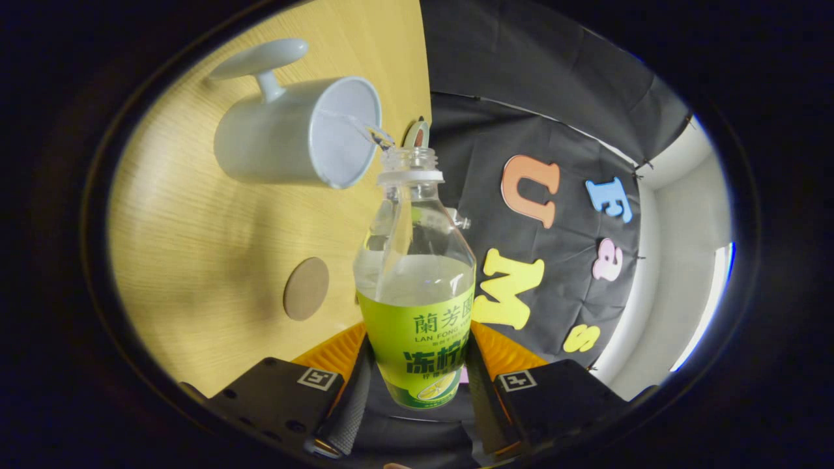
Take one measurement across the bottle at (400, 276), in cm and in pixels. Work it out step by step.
Physical size: about 5.9 cm
Edges: (356, 290), (472, 256)
Size in pixels = sqrt((472 - 356)^2 + (290 - 256)^2) = 121 px
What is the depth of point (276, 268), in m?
0.218
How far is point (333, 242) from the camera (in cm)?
37.3
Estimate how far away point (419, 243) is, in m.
0.092
